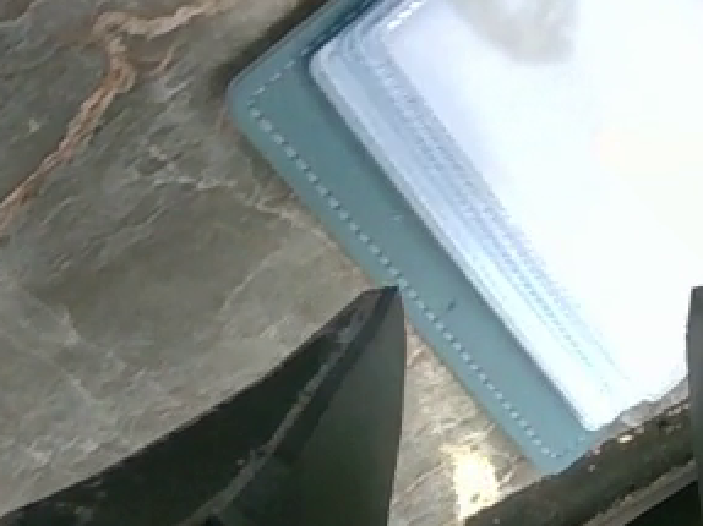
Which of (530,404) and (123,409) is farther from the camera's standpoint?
(530,404)

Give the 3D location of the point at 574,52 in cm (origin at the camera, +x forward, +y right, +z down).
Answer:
(17.4, 3.7, -3.5)

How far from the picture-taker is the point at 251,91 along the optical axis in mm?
169

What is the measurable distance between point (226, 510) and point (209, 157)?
0.323ft

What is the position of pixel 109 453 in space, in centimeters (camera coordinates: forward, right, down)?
(18.3, -3.8, 3.0)

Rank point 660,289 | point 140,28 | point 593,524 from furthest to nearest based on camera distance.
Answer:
point 593,524 > point 660,289 > point 140,28

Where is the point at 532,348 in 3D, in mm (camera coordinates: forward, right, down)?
(195, 34, 16)

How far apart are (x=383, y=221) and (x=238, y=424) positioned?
84 mm

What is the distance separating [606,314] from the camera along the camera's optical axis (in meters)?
0.194

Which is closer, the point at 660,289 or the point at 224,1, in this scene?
the point at 224,1

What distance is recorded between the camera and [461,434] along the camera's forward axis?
0.676ft

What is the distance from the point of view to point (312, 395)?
0.105 meters

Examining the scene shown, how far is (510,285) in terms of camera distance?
0.186 m

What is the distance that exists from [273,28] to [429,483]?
0.092m

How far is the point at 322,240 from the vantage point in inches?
7.18

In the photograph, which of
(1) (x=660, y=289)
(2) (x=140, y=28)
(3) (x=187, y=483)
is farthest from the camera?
(1) (x=660, y=289)

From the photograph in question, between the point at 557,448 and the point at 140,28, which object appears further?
the point at 557,448

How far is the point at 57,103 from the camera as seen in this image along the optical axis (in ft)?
0.531

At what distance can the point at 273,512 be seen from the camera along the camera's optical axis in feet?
0.273

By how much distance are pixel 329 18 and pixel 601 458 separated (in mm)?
114

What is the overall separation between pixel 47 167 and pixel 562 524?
0.131 meters

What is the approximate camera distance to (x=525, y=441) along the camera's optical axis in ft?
0.691

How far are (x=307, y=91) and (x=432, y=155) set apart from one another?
0.022m
